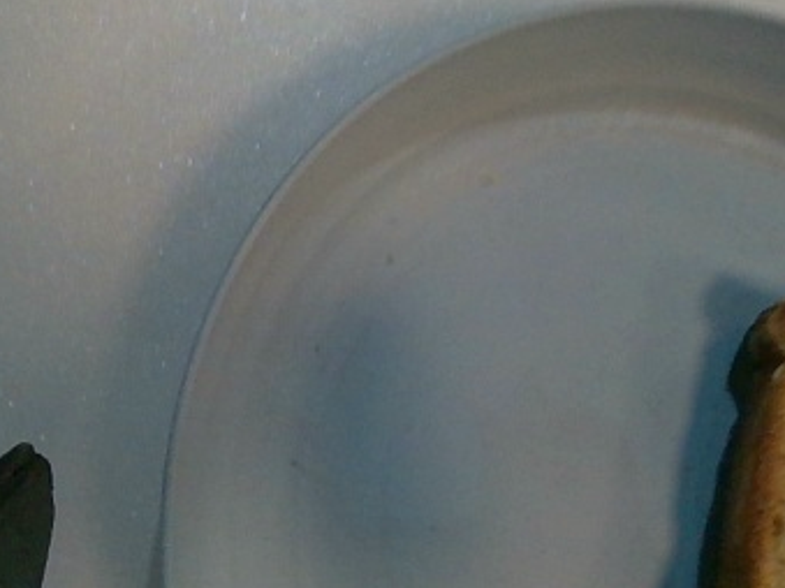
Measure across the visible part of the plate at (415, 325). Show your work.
Physical size ~ 11.0 cm
Opposite edges: (288, 182), (701, 570)
Apparent size = sqrt((701 - 288)**2 + (570 - 182)**2) = 567 px
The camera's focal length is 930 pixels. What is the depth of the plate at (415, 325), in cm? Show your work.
Distance from the camera = focal length * physical size / apparent size = 930 * 11.0 / 567 = 18.0 cm
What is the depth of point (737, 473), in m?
0.17
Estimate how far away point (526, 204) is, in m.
0.19
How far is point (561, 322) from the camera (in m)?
0.19
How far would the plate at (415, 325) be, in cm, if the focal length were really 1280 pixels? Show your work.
Distance from the camera = focal length * physical size / apparent size = 1280 * 11.0 / 567 = 24.8 cm
